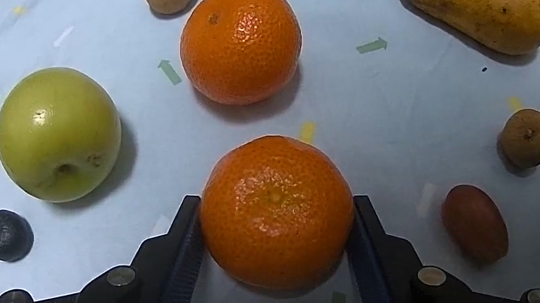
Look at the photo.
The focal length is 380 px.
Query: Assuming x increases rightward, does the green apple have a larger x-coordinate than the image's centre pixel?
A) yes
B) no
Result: B
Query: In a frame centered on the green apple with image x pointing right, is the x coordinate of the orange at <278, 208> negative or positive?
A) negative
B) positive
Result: B
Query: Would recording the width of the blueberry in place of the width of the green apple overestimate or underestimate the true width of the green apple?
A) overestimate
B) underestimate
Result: B
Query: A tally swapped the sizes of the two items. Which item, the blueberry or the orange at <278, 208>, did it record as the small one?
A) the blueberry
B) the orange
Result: B
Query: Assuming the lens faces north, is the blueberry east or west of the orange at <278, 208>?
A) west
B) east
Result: A
